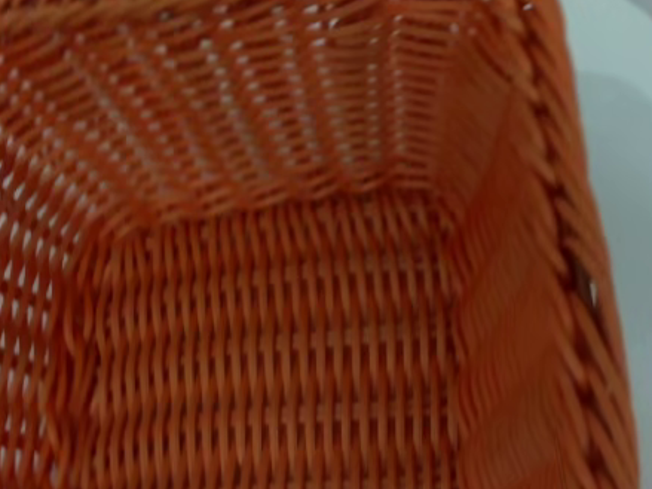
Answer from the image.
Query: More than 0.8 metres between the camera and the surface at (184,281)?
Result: No
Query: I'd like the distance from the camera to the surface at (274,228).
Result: 0.34 metres
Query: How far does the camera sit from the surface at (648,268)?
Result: 0.31 metres
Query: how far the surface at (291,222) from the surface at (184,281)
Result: 0.05 metres
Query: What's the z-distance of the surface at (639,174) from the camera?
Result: 0.33 metres
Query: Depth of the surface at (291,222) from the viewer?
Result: 0.34 metres
